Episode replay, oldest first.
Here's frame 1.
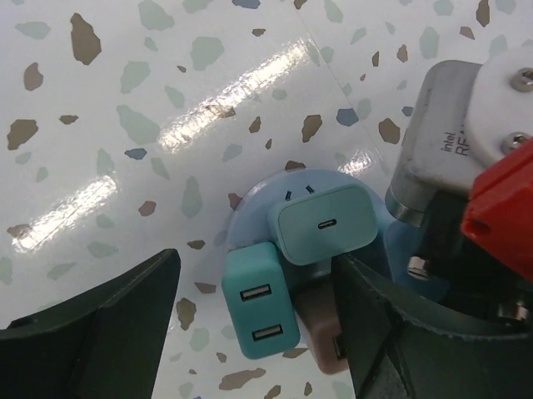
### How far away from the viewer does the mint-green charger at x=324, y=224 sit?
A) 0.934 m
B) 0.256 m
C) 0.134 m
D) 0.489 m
C

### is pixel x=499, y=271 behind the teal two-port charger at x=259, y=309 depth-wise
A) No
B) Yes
A

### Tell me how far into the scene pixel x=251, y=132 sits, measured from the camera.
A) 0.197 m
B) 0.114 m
A

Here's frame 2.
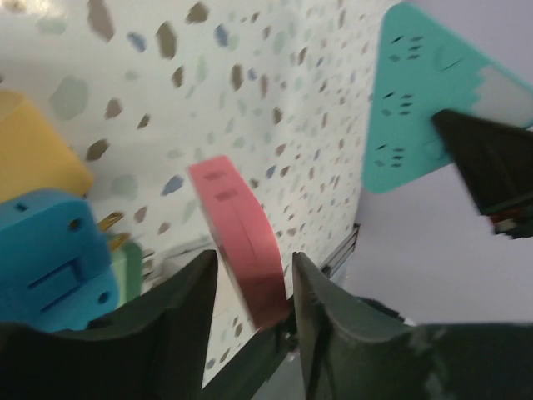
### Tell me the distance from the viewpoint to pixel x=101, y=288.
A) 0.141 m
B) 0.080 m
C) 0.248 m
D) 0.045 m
A

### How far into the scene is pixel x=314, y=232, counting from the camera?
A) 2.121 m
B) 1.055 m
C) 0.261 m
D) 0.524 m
D

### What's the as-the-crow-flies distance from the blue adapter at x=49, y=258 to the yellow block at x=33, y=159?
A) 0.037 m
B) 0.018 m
A

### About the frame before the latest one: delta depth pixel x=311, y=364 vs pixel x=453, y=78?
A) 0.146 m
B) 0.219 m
A

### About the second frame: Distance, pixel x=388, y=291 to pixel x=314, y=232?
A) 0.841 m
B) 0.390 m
B

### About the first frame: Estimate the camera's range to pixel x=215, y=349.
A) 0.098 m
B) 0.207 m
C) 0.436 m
B

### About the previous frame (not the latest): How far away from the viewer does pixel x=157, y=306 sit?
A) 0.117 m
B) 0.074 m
A

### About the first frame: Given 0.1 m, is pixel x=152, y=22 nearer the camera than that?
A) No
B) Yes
A

